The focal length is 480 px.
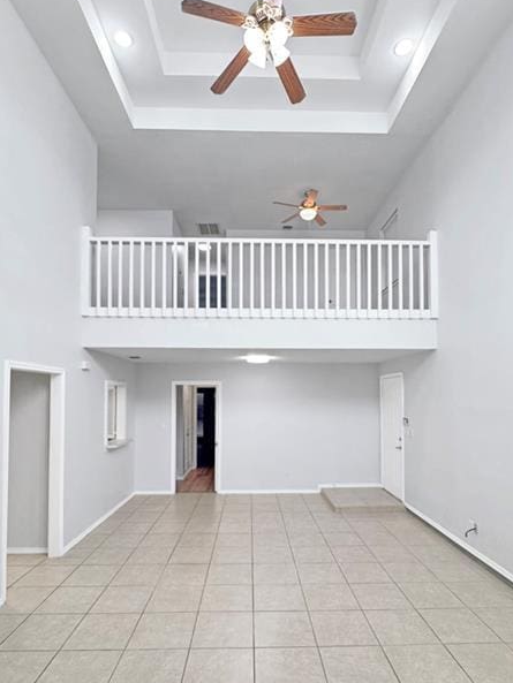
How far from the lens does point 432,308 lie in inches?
219

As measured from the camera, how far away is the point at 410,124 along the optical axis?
18.1ft

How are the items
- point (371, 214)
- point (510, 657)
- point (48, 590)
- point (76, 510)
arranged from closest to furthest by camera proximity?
1. point (510, 657)
2. point (48, 590)
3. point (76, 510)
4. point (371, 214)

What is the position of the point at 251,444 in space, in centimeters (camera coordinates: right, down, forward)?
(-7, 167, 786)

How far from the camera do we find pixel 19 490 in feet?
15.9

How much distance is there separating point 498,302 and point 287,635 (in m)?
3.10

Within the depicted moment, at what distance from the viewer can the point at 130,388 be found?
755cm

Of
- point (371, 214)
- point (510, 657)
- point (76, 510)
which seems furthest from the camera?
point (371, 214)

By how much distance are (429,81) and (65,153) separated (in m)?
3.74

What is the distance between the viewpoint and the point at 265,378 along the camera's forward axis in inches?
312

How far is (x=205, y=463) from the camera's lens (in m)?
12.0

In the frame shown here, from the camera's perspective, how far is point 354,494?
7190 mm

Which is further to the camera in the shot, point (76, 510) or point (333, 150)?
point (333, 150)

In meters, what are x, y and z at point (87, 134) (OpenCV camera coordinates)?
(-1.99, -2.44, 5.60)

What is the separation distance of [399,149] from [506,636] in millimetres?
5311

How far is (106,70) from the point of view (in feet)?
14.9

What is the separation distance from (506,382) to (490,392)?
0.94 ft

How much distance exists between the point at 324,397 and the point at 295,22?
5.73m

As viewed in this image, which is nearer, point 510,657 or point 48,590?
point 510,657

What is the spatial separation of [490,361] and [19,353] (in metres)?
4.02

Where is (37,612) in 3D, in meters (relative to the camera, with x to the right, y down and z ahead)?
(-1.60, 1.98, 3.55)

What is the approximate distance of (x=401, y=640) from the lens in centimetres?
311

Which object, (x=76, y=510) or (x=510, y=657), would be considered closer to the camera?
(x=510, y=657)
